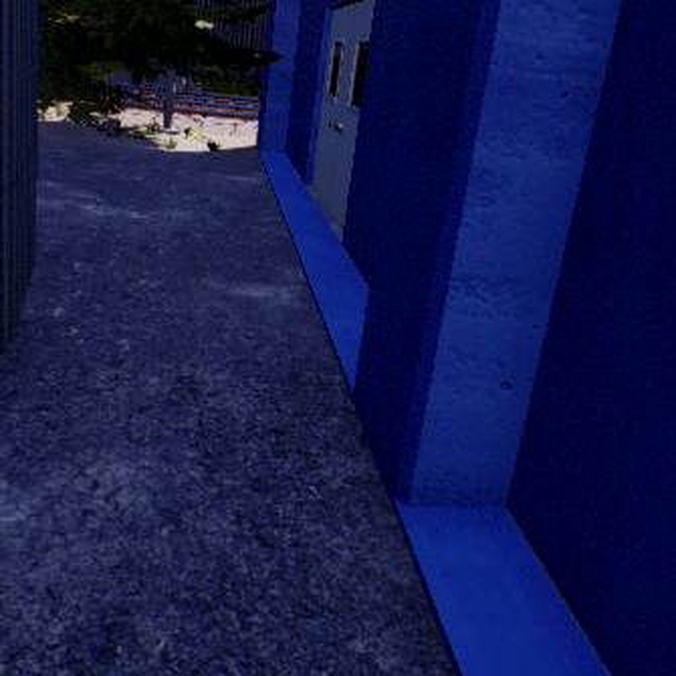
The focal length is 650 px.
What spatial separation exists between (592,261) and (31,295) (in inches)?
149

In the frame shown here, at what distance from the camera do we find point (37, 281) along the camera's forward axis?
4.79m

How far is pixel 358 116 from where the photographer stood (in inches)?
261

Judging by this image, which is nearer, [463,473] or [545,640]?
[545,640]

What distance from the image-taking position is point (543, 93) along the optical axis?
2.33 m

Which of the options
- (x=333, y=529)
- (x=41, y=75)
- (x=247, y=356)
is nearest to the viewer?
(x=333, y=529)

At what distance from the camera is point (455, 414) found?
287cm

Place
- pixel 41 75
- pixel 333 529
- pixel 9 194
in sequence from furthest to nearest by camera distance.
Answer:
1. pixel 41 75
2. pixel 9 194
3. pixel 333 529

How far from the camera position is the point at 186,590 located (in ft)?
8.14

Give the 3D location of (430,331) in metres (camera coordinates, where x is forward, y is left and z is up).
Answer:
(2.71, -0.37, 0.05)

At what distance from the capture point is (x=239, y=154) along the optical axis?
11.4 metres

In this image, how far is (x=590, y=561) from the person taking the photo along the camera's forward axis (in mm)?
2506

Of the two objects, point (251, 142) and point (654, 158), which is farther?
point (251, 142)

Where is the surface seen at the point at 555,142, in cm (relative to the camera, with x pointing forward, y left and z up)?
(242, -82, 76)

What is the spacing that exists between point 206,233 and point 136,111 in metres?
9.72

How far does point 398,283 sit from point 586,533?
1.24 m

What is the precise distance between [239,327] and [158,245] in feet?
6.32

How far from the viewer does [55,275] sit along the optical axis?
4947mm

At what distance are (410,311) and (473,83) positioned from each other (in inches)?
40.1

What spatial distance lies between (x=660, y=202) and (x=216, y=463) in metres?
2.17

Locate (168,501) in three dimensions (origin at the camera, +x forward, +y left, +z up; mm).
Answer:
(2873, 734, -667)

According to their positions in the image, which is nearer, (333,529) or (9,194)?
(333,529)

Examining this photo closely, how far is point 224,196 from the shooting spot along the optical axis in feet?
26.8
